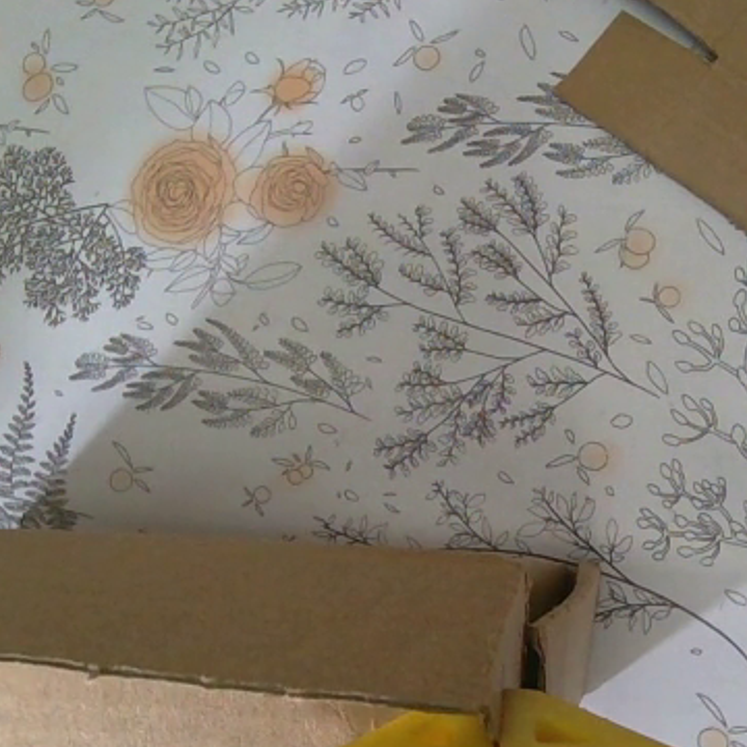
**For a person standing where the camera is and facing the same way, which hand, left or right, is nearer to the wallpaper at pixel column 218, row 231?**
left

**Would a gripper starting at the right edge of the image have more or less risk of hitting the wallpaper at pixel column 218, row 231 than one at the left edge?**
less

